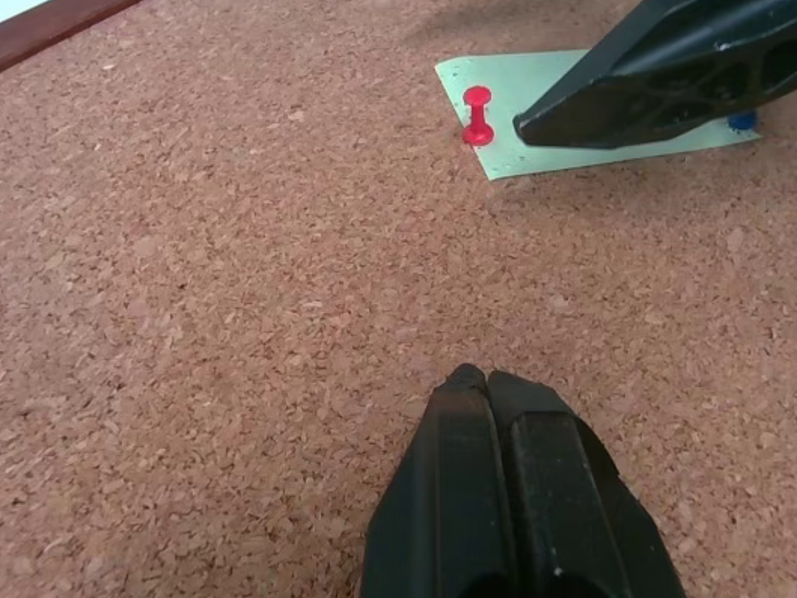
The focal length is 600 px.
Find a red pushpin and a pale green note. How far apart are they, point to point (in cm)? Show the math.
Red pushpin: at (476, 134), depth ≈ 14.8 cm
Pale green note: at (517, 79), depth ≈ 16.3 cm
Gap in the image plane ≈ 2.4 cm
Depth gap = 16.3 - 14.8 = 1.5 cm
Total distance = √(gap in the image plane² + depth gap²) = √(2.4² + 1.5²) = 2.8 cm
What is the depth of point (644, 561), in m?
0.061
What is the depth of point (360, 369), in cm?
10.9
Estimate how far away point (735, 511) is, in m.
0.097
